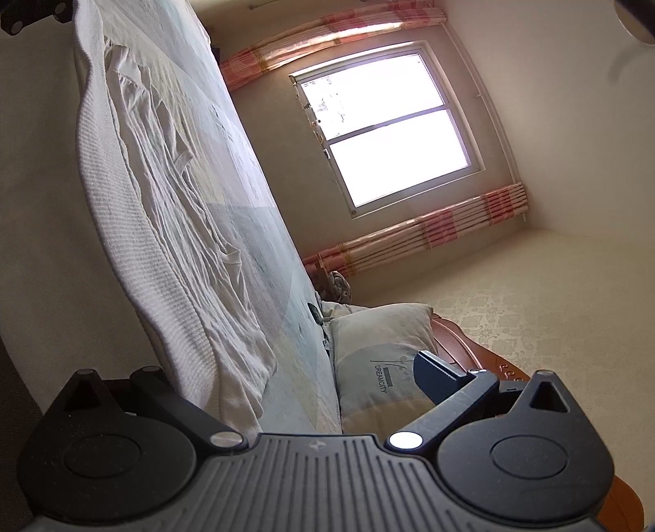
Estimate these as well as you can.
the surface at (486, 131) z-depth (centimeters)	234.1
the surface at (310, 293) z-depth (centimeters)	129.4
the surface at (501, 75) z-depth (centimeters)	185.1
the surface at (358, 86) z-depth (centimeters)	234.2
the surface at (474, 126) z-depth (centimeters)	233.4
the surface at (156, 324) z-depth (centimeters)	9.6
